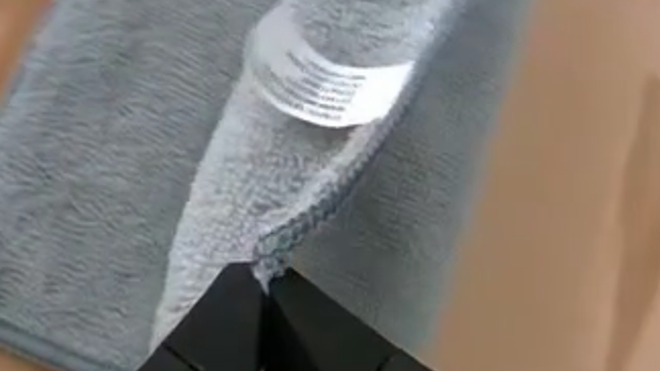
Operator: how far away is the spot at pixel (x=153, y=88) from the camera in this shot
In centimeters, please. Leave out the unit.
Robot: 19.7
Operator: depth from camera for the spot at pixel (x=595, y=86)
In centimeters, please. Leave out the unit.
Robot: 26.1
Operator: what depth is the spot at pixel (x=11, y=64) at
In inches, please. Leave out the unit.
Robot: 7.1
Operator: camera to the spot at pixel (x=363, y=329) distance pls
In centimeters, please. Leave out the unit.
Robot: 8.3
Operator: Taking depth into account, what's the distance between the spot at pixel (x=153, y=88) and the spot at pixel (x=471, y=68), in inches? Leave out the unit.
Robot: 4.4
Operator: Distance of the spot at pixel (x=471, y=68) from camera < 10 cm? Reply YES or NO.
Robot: NO
